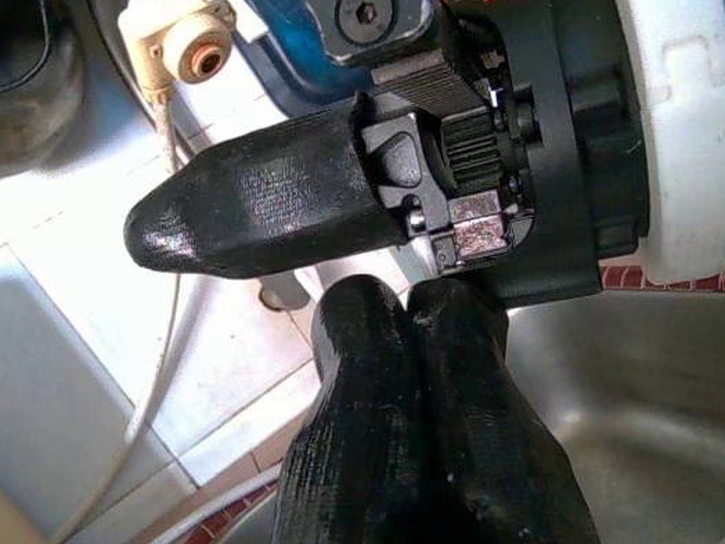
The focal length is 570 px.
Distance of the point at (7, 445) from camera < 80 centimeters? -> yep
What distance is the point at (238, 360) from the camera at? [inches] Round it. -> 21 inches
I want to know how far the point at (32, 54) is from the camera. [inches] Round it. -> 15 inches
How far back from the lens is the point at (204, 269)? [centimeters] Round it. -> 12 centimeters
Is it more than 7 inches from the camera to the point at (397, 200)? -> nope
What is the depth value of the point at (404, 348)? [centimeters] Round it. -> 8 centimeters
